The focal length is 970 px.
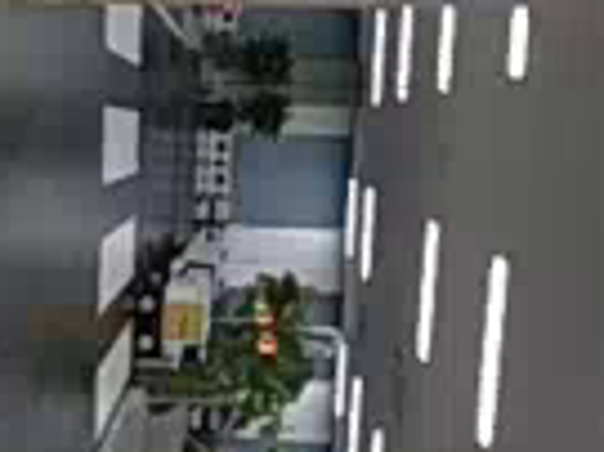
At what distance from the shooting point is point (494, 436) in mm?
6662

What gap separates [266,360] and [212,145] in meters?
1.925

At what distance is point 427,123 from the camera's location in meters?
8.484

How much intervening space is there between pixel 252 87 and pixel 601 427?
15.062 feet

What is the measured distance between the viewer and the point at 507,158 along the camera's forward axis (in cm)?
684.5

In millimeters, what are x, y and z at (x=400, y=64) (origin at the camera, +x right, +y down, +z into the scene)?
(773, -1336, 8427)

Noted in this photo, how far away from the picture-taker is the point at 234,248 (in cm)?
848.6

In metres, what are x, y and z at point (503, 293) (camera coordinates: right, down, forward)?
(1.267, 0.444, 6.645)

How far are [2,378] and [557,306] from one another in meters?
3.084

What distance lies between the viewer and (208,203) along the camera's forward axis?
863.9 centimetres

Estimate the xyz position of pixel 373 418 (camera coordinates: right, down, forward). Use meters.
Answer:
(0.581, 1.662, 8.546)

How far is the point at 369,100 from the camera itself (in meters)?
8.505

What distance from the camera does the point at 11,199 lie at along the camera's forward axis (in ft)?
13.436

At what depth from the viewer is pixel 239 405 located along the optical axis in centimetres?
800.0

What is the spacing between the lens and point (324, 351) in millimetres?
8580
